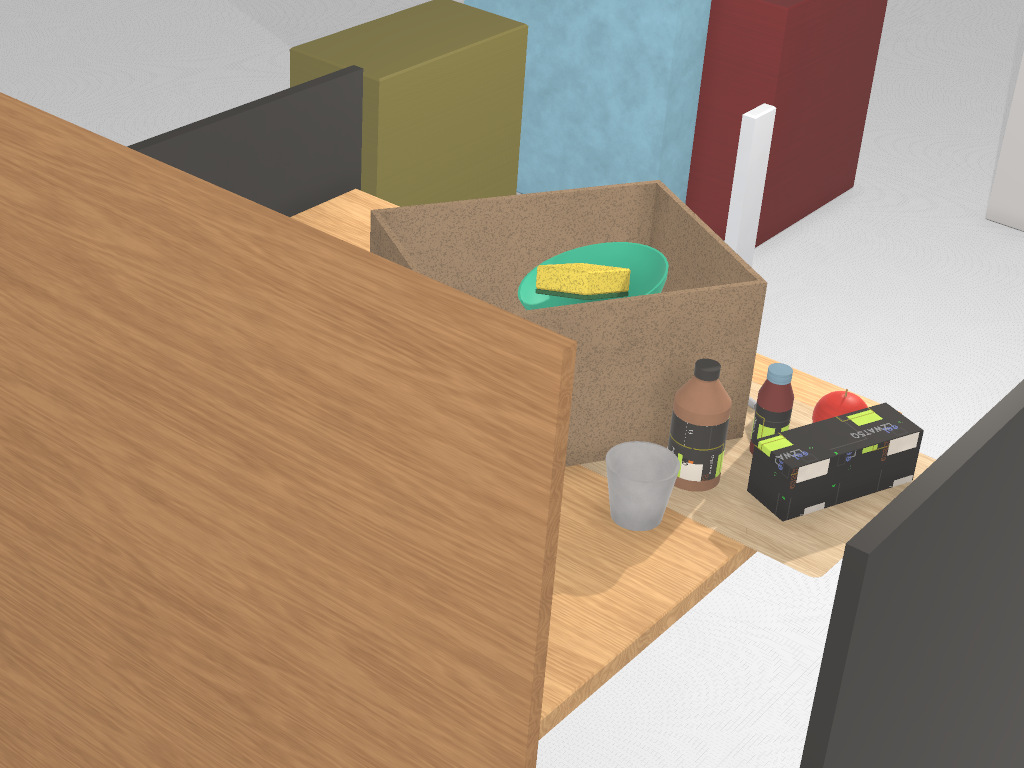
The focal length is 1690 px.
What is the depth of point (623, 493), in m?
1.914
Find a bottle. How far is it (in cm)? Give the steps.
Pixel: (700, 428)
Edges: (690, 490), (708, 359)
Apparent size = √((708 − 690)² + (490 − 359)²) = 132 px
True size ≈ 16.4 cm
Depth = focal length × true size ÷ apparent size = 1690 × 16.4 ÷ 132 = 210.0 cm
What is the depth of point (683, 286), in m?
2.209
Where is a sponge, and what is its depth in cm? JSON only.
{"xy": [582, 281], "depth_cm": 205.9}
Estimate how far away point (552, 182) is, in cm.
439.2
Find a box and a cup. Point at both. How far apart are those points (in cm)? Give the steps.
Box: pixel (834, 461), depth ≈ 197.1 cm
Cup: pixel (640, 483), depth ≈ 189.5 cm
Offset across the image ≈ 23.2 cm
Depth offset = 197.1 − 189.5 = 7.6 cm
Straight-line distance = √(offset across the image² + depth offset²) = √(23.2² + 7.6²) = 24.4 cm
